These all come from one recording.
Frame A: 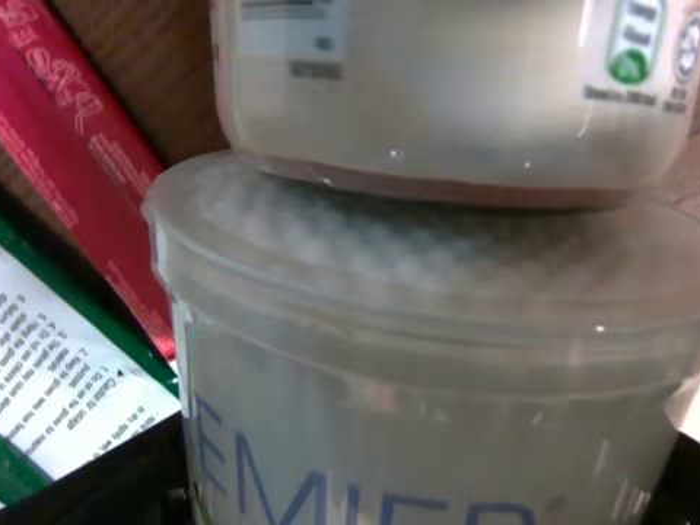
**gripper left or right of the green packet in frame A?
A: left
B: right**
B: right

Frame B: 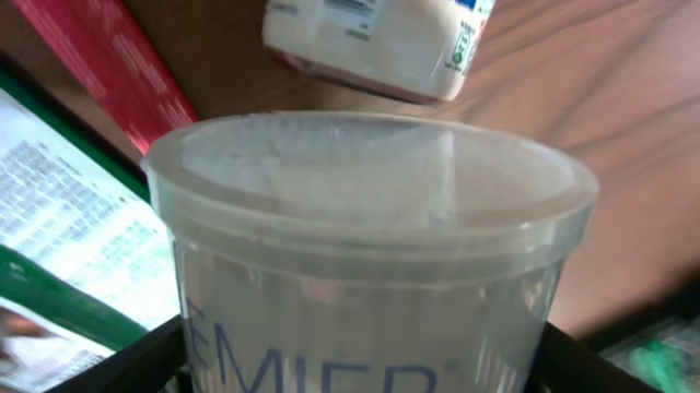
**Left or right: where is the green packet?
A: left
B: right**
A: left

